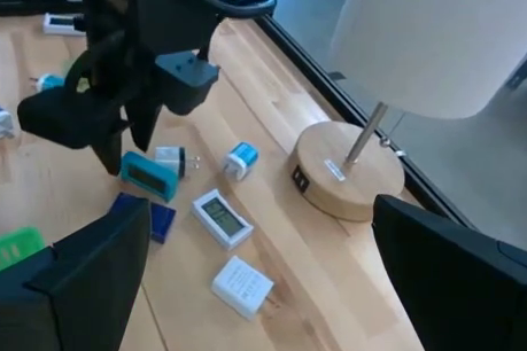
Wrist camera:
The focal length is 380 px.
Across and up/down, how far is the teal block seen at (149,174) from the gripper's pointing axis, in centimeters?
left: 10.0, down: 10.2

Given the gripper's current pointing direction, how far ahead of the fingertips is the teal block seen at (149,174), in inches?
10.3

